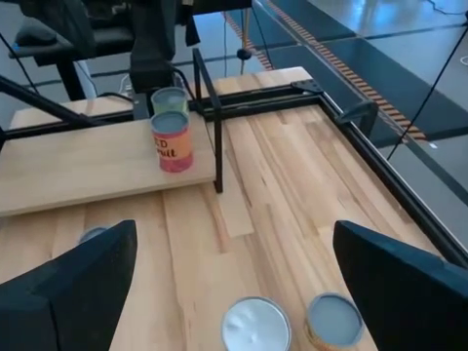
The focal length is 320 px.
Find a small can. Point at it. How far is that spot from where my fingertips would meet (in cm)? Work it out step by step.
Where the fingertips would meet: pixel (240, 232), depth ≈ 10.9 cm
Small can: pixel (254, 325), depth ≈ 31.7 cm
Forward = object depth − fingertip depth = 31.7 − 10.9 = 20.8 cm
Right of the fingertips ≈ 3.5 cm
Down from the fingertips ≈ 12.8 cm
Straight-line distance = √(forward² + right² + down²) = √(20.8² + 3.5² + 12.8²) = 24.7 cm
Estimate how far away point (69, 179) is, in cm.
54.8
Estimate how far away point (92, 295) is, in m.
0.074
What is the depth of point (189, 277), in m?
0.459
